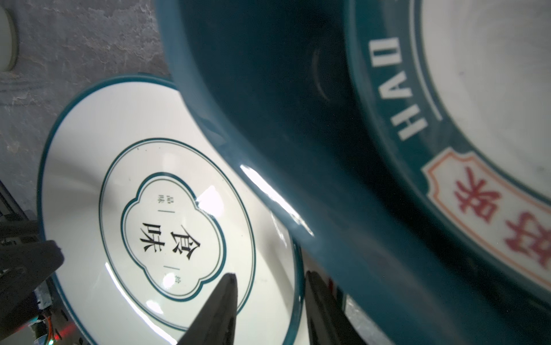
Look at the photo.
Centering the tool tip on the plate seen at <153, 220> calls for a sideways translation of eight centimetres to the left.
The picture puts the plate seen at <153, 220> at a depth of fourteen centimetres.
